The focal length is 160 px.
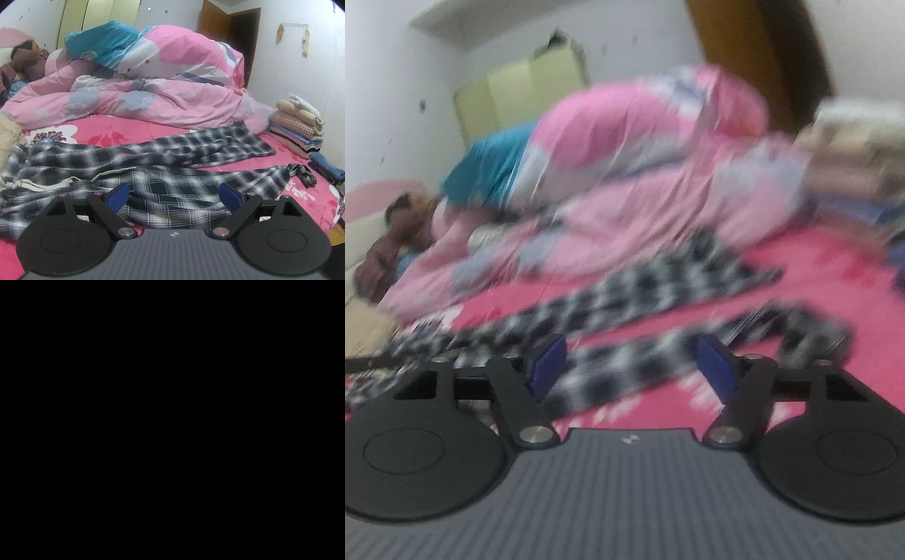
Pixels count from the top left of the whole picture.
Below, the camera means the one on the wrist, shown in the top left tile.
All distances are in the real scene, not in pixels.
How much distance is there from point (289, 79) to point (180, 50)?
1475mm

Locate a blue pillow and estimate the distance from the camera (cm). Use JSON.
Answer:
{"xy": [101, 41], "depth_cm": 61.8}

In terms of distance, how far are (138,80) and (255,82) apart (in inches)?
73.69

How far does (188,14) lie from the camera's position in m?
2.092

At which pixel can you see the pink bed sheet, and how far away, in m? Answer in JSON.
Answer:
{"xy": [130, 131], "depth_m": 0.561}

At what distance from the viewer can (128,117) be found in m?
0.666

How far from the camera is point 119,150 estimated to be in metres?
0.370

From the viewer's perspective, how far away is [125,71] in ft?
2.374

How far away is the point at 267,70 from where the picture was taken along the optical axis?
5.479 ft

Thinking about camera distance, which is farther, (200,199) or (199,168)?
(199,168)

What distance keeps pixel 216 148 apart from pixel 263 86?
6.025ft

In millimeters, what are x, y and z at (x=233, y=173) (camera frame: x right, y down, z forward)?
(160, 72, 404)

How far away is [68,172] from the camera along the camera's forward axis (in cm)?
29.5

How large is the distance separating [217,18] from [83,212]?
3078mm

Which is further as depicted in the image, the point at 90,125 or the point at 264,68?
the point at 264,68

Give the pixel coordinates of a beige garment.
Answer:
[9, 138]

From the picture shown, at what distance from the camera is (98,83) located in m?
0.716

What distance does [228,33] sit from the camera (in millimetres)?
2240

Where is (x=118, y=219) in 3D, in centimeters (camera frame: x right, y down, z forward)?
(-2.7, 3.7, 7.1)

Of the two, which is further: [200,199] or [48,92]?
[48,92]

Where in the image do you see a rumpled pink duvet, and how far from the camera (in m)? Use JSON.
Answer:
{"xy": [151, 86], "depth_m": 0.735}
